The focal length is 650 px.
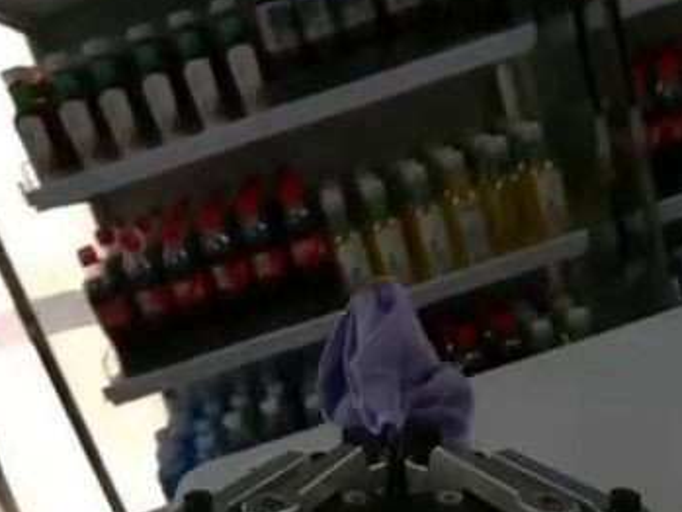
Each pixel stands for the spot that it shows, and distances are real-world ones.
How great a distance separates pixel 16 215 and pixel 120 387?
72.5cm

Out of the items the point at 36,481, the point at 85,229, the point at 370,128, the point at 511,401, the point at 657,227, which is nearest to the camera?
the point at 511,401

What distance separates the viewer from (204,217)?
113.9 centimetres

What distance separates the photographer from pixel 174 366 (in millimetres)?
1119

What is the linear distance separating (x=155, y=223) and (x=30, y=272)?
633mm

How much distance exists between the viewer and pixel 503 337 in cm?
115.4

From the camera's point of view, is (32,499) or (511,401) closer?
(511,401)

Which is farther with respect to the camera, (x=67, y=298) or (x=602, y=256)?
(x=67, y=298)

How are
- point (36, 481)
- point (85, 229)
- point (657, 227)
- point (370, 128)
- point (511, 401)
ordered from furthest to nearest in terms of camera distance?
1. point (36, 481)
2. point (85, 229)
3. point (370, 128)
4. point (657, 227)
5. point (511, 401)

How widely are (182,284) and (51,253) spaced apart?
0.715m

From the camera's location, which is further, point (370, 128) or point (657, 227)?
point (370, 128)

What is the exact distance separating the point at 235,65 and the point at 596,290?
0.738m

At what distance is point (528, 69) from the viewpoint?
132.2cm

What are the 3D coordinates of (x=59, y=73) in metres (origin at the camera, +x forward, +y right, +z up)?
(1.076, -0.465, 0.301)

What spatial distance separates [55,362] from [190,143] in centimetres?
41.3

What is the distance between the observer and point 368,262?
3.701 ft

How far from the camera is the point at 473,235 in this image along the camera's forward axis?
1126mm

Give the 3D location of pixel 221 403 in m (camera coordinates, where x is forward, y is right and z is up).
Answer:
(1.273, -0.237, -0.293)

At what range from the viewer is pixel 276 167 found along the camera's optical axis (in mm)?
1360

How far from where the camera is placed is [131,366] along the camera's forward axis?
3.763 ft

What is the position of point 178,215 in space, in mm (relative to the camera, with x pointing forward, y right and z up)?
(1217, -304, 74)

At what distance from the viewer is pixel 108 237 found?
3.987ft

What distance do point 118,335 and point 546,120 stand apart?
2.796ft
